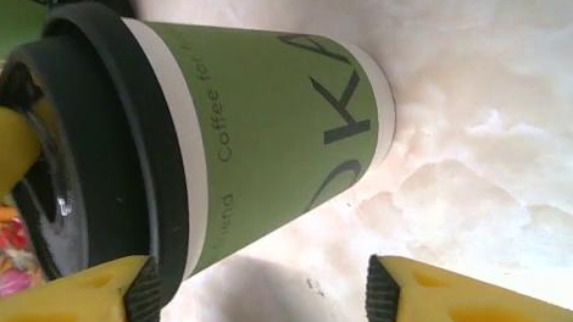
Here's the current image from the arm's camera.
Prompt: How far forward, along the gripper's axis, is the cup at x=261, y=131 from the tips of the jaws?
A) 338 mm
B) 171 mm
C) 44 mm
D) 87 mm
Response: C

